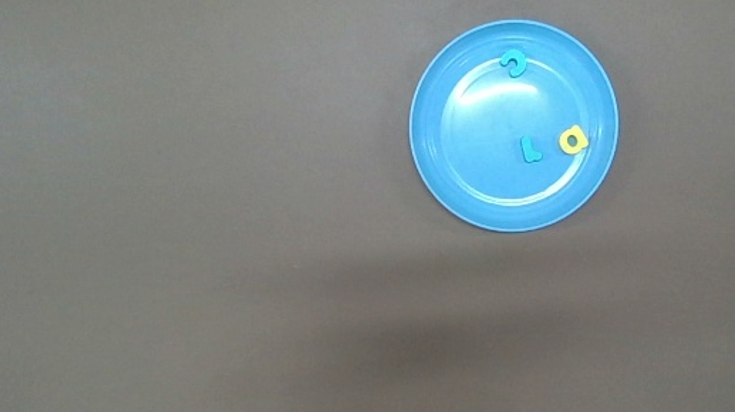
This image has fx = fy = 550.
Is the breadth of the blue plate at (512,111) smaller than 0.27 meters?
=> yep
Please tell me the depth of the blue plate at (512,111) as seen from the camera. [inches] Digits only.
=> 21.1
